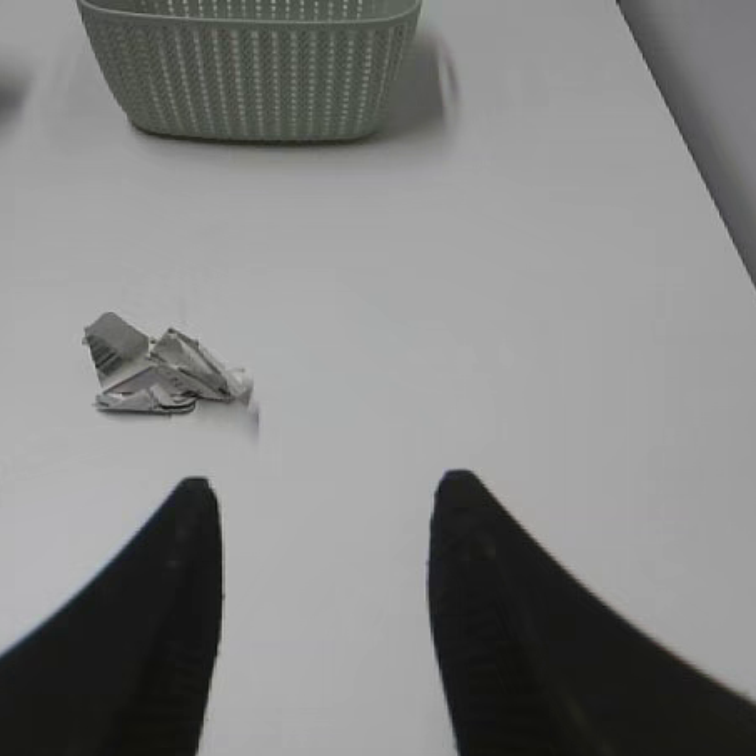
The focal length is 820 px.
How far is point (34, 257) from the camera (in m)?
0.456
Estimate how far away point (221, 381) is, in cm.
39.2
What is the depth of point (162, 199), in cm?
48.7
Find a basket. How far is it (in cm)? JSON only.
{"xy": [262, 70], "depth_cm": 47.0}
